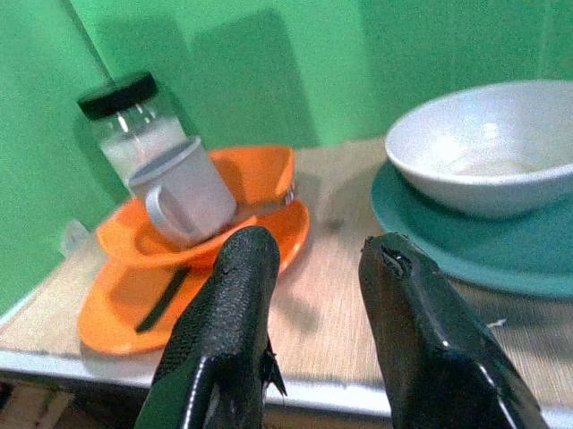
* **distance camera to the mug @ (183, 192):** 30.6 cm
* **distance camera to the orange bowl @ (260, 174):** 36.9 cm
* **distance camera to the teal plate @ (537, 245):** 24.1 cm
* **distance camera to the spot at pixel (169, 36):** 43.9 cm
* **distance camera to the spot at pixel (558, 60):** 35.1 cm
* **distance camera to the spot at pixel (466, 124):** 32.1 cm
